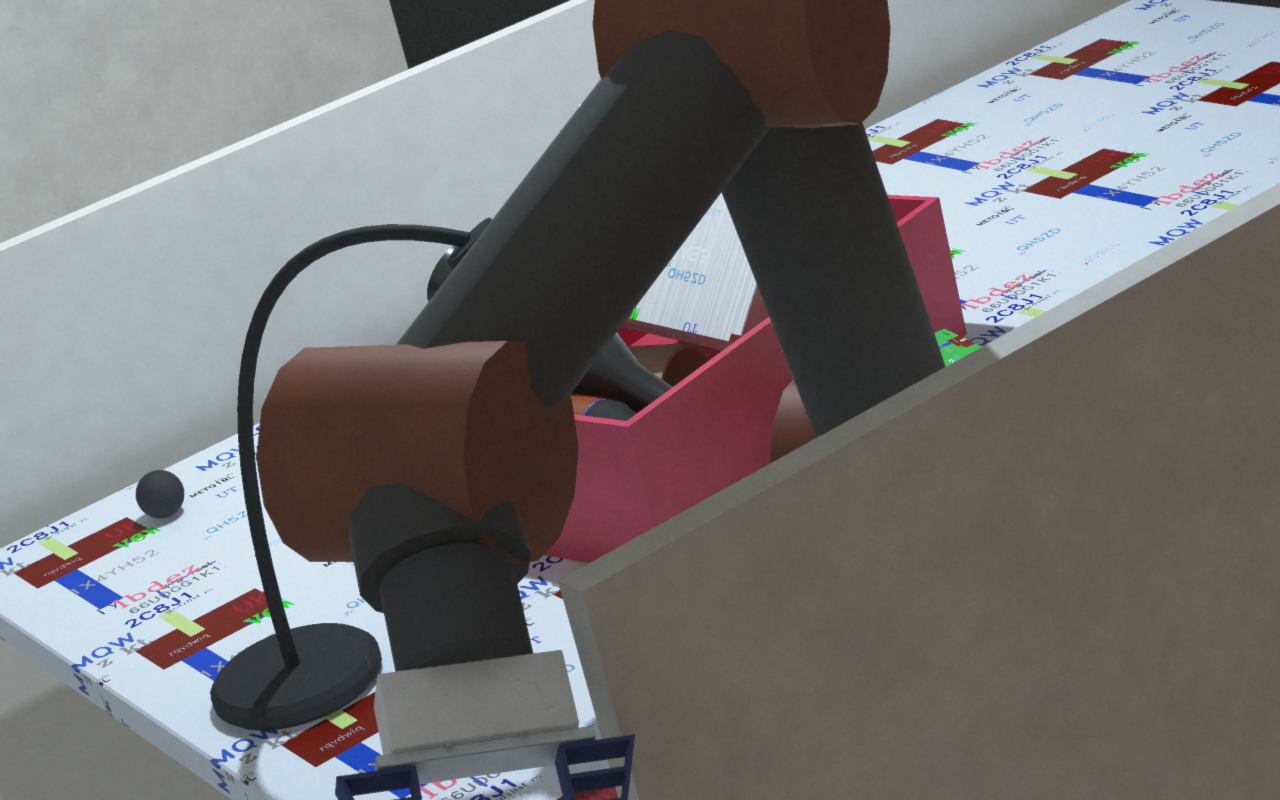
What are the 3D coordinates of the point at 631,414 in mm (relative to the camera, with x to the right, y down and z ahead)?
(-6, 11, 1950)

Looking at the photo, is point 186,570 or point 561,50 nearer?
point 186,570

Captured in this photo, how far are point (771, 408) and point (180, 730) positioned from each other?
486 millimetres

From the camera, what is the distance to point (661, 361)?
6.868ft

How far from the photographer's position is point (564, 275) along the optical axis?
4.268 ft

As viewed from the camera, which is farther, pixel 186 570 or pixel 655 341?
pixel 655 341

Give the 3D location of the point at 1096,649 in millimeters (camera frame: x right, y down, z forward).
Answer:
(243, 133, 1429)

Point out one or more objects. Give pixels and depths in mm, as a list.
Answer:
- ball [160, 494]: 2186 mm

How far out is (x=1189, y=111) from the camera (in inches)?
98.98

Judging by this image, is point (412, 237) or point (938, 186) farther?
point (938, 186)

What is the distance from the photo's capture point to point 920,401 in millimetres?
1321

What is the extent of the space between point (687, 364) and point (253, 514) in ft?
1.473

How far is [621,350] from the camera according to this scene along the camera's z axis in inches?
77.86

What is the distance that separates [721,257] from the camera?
80.92 inches

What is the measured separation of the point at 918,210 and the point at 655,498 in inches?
14.59

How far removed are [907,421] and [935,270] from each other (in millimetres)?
825

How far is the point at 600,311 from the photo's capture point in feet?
4.310

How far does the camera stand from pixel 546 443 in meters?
1.309
